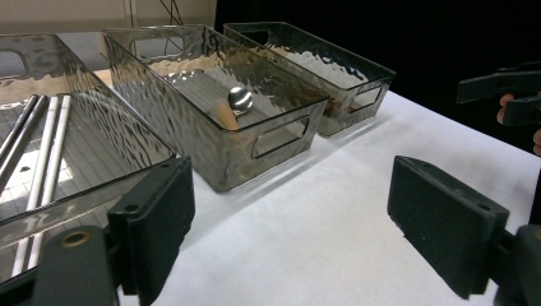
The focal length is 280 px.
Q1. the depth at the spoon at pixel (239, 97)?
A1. 37.5 cm

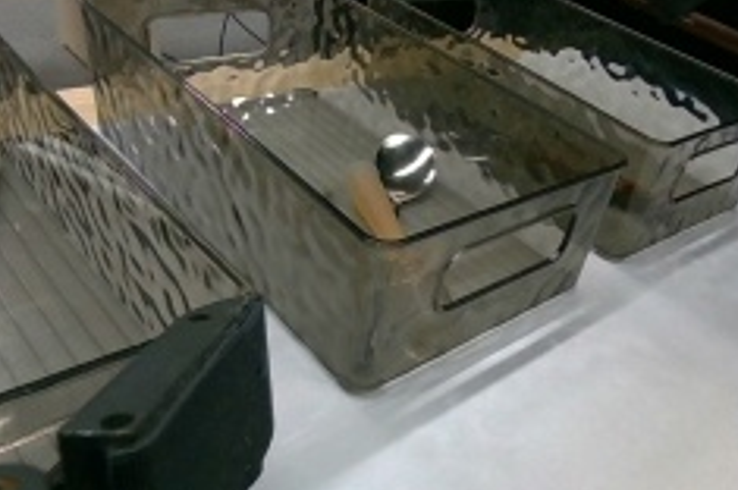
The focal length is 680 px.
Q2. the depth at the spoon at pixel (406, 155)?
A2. 37.8 cm

